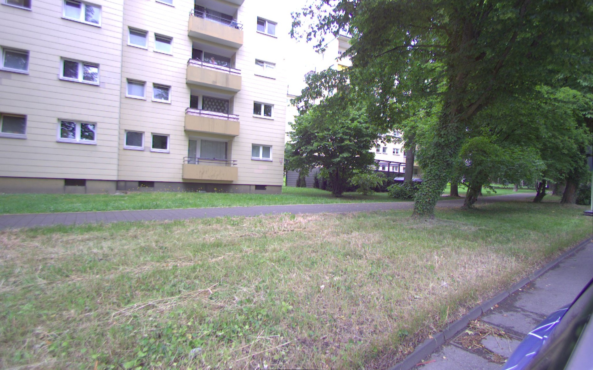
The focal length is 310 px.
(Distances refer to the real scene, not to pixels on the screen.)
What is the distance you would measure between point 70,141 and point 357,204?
1313cm

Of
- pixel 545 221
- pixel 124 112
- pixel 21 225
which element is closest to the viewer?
pixel 21 225

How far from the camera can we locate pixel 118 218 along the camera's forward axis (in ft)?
24.2

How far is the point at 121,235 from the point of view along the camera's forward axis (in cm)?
544

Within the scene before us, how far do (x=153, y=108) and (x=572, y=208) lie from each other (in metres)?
22.2

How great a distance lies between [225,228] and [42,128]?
11.9 m

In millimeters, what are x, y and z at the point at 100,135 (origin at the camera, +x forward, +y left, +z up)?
(14263, 8916, 2047)

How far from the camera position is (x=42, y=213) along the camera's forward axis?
8.12 meters

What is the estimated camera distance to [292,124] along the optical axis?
20020 mm

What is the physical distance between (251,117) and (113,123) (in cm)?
776

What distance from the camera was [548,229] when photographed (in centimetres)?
836

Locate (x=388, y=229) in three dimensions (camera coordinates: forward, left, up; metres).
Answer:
(7.06, -2.22, -1.06)

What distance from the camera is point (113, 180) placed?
1459 cm

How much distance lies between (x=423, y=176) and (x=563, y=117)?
8576mm

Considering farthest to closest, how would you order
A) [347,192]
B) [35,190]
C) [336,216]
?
1. [347,192]
2. [35,190]
3. [336,216]

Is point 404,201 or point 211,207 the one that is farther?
point 404,201

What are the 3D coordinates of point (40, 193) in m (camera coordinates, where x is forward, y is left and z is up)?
(12.37, 10.16, -0.48)

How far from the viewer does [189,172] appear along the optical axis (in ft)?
55.6

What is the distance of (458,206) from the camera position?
14853mm

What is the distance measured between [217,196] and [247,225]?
863 cm

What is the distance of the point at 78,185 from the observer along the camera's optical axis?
13992mm

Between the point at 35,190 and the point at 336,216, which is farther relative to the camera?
the point at 35,190

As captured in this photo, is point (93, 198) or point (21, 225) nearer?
point (21, 225)
